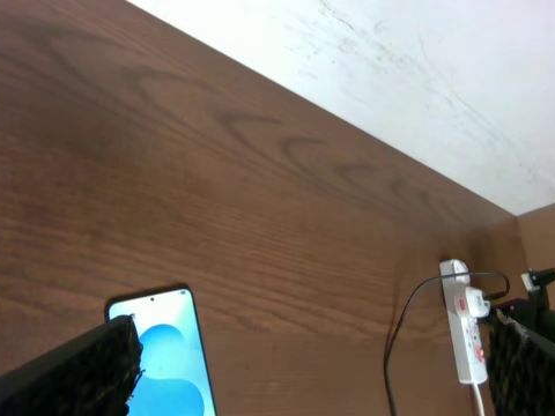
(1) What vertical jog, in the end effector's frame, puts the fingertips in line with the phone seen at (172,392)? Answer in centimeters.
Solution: It's 21 centimeters down in the gripper's frame.
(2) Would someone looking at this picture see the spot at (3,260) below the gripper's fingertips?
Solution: No.
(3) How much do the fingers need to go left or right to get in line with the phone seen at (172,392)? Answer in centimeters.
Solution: Just about 12 centimeters left.
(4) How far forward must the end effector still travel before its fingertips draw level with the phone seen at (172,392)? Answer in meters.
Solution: Roughly 0.14 meters ahead of the tips.
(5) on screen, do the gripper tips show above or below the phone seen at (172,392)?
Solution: In the image, the gripper tips are above the phone seen at (172,392).
